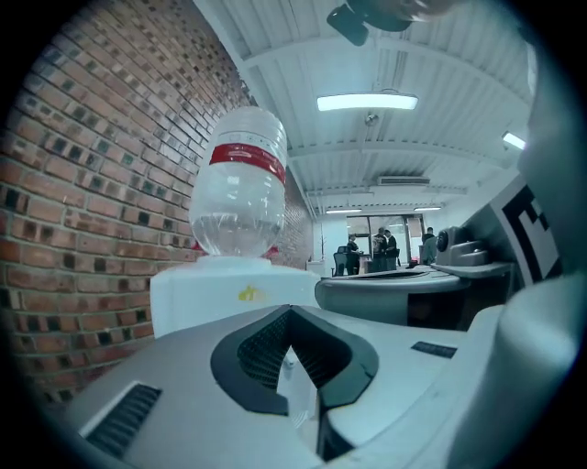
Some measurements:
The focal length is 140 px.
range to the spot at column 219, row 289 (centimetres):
16.3
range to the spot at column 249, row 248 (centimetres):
27.6
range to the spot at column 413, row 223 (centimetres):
427.7
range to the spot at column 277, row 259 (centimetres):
161.8
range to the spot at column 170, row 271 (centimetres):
14.1
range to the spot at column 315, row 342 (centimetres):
7.1
